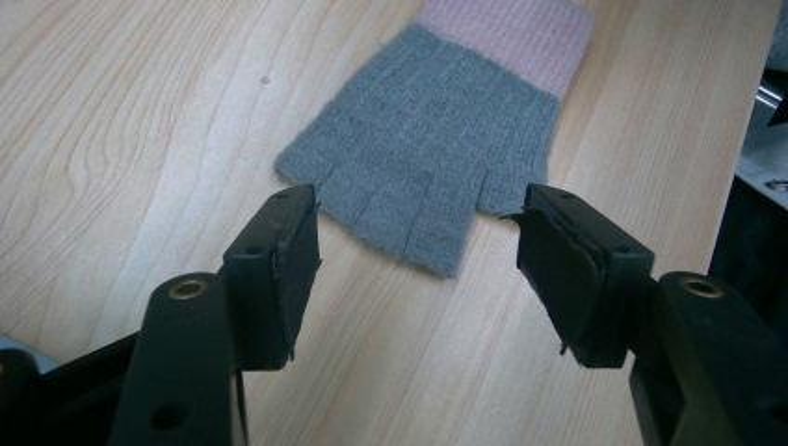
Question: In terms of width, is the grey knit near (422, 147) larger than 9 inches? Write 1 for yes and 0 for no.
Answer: 0

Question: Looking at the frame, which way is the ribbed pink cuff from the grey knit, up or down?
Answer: up

